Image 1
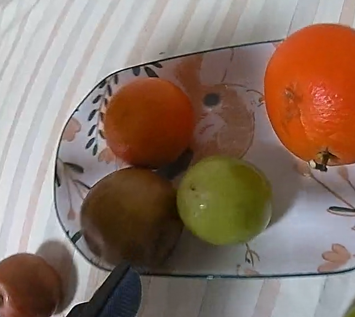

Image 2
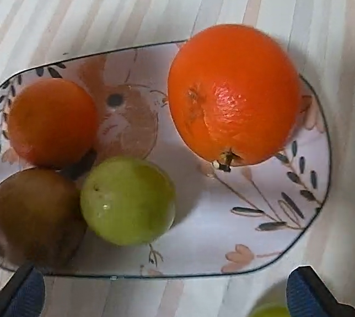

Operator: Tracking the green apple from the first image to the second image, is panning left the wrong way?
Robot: no
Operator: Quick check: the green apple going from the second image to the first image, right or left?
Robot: right
